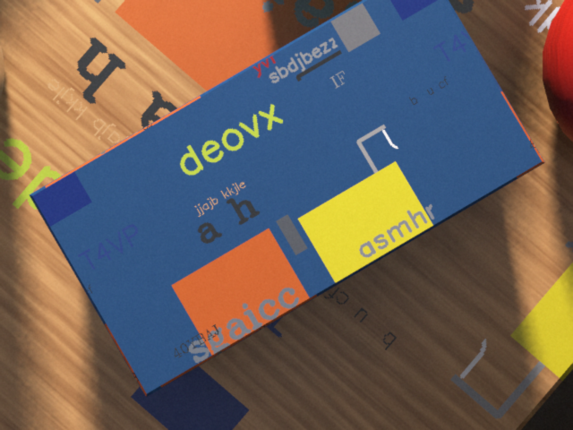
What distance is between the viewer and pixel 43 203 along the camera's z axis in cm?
32.0

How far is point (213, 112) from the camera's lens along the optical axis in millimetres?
321

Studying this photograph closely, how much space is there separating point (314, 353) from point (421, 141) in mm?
105

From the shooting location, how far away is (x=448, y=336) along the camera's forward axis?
393 mm

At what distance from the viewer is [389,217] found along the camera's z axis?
1.048 ft

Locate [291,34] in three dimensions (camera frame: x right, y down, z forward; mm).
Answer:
(2, -64, 397)

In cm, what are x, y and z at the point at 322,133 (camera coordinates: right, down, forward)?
(1.0, -2.3, 32.0)

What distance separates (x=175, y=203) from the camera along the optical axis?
0.320 m

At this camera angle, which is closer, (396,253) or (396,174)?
(396,174)

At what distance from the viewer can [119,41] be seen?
0.397m

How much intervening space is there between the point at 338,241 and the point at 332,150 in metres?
0.026

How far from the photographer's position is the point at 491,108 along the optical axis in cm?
32.0

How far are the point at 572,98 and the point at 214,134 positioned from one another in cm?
11.4

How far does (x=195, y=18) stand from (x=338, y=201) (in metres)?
0.112

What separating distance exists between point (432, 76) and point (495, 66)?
0.083 metres

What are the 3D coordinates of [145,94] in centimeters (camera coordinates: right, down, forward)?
(-5.0, -4.3, 39.6)

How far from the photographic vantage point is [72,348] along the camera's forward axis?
15.48 inches

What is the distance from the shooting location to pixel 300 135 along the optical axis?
320mm

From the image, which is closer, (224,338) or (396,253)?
(224,338)

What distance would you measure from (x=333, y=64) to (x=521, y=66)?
103mm

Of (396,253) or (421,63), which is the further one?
(396,253)
